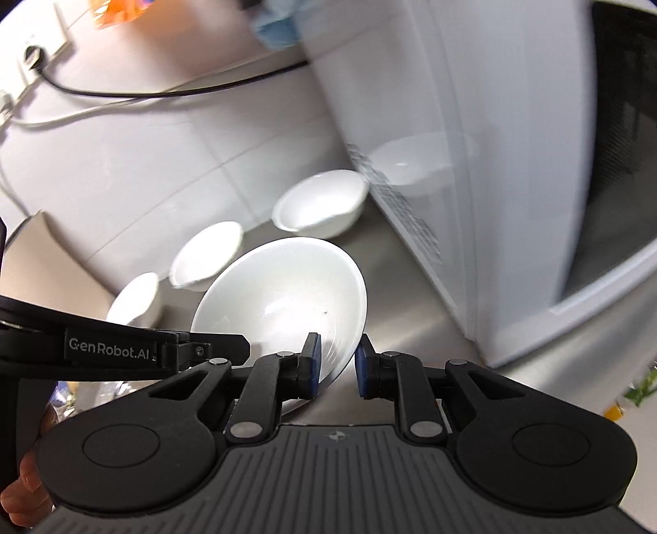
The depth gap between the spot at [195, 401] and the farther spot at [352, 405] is 13.1 cm.
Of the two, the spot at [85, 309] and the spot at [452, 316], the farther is the spot at [85, 309].
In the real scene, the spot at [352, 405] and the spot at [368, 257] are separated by 14.7 cm, point to point.
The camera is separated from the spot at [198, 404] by 6.4 cm.
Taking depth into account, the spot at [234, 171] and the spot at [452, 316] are 26.8 cm apart.
